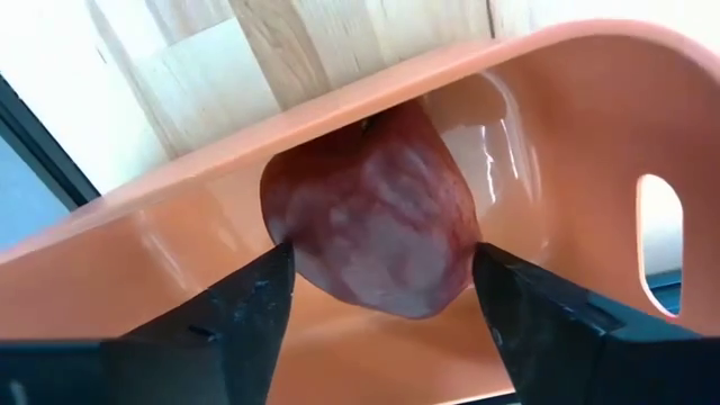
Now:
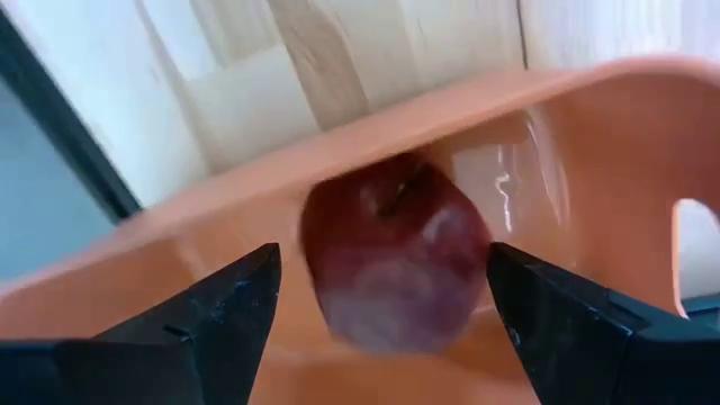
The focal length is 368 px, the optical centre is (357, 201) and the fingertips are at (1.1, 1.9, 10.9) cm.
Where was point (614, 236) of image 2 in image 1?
[583, 215]
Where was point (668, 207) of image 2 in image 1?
[633, 184]
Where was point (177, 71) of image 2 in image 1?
[124, 50]
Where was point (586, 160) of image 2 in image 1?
[555, 134]
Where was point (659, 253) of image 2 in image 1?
[625, 233]
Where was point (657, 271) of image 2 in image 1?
[624, 254]
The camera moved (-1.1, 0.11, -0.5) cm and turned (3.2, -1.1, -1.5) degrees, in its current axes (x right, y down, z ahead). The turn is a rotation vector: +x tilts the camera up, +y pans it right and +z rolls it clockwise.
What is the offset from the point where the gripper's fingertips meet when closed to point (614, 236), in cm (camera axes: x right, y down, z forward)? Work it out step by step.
Match in image 1: (583, 215)
Lens distortion: small
Corrected for the turn = (583, 215) rotated by (-3.2, 1.1, 1.5) degrees = (593, 242)
Parallax in x = 593 - 614 = -21 px
Pixels from centre = 593 - 357 = 236 px
Depth = (focal length × move right - pixels from centre × move ahead) / parallax = (368 × (-1.1) - 236 × (-0.5)) / (-21) = (-404.8 - (-118)) / (-21) = -286.8 / (-21) = 13.7 cm
Right of the camera = (x - centre x) × depth / focal length = (614 - 357) × 13.7 / 368 = 9.6 cm
Down from the camera = (y - centre y) × depth / focal length = (236 - 201) × 13.7 / 368 = 1.3 cm
Offset = (right, down, depth) - fingertips = (9.6, 1.3, 13.7) - (1.1, 1.9, 10.9) = (8.5, -0.6, 2.8) cm
Would closing now pinch that exact spot? no
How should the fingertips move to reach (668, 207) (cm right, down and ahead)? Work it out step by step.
Match in image 1: (633, 184)
Lens distortion: small
Corrected for the turn = (633, 184) rotated by (-3.2, 1.1, 1.5) degrees = (644, 212)
Parallax in x = 644 - 668 = -24 px
Pixels from centre = 644 - 357 = 287 px
Depth = (focal length × move right - pixels from centre × move ahead) / parallax = (368 × (-1.1) - 287 × (-0.5)) / (-24) = (-404.8 - (-143.5)) / (-24) = -261.3 / (-24) = 10.9 cm
Right of the camera ≈ 9.4 cm
Down from the camera ≈ 0.2 cm
Offset = (right, down, depth) - fingertips = (9.4, 0.2, 10.9) - (1.1, 1.9, 10.9) = (8.3, -1.7, 0.0) cm
Would closing now pinch that exact spot? no
